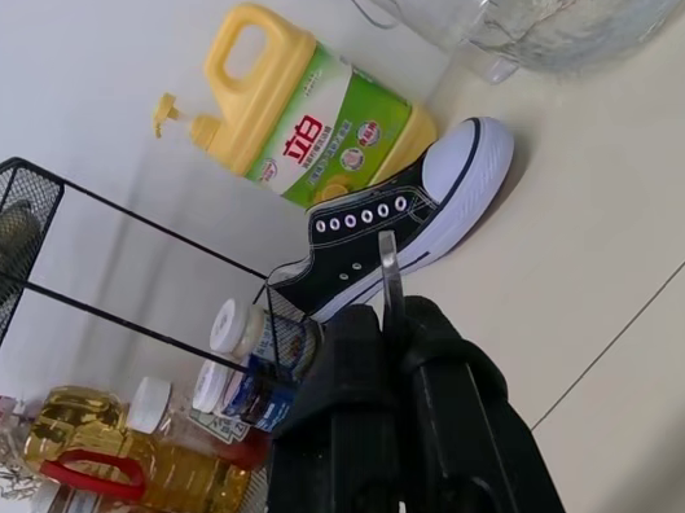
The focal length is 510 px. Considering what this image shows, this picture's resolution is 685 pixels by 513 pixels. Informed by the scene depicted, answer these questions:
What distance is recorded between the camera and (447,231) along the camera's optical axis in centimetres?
36.9

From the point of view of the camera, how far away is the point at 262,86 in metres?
0.43

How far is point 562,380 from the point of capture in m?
0.25

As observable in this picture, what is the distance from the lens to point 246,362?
434mm

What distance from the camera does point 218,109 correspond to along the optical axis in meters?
0.53

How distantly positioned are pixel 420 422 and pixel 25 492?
0.67 m

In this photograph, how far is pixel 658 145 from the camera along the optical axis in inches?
10.58

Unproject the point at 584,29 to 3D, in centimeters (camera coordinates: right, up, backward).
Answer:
(13.9, 13.0, -29.9)

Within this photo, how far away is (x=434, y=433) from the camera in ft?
0.20

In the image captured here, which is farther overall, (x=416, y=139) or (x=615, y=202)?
(x=416, y=139)

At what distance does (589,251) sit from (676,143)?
0.07 meters

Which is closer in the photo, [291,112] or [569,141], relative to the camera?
[569,141]

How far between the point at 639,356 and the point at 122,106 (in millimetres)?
507

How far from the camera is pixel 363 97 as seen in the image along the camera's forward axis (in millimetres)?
454

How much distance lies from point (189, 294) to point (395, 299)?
0.56 meters

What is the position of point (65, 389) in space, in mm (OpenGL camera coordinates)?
(-275, -132, -493)

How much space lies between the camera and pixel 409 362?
7.2 cm

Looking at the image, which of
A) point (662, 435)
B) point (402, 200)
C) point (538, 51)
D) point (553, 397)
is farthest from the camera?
point (402, 200)

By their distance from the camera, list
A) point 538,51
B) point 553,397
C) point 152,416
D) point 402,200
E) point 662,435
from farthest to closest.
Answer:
point 152,416 → point 402,200 → point 538,51 → point 553,397 → point 662,435

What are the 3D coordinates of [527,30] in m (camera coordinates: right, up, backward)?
(0.107, 0.130, -0.300)

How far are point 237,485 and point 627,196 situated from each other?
0.45 metres

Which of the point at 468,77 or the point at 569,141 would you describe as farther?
the point at 468,77

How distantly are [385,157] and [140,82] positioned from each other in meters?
0.26
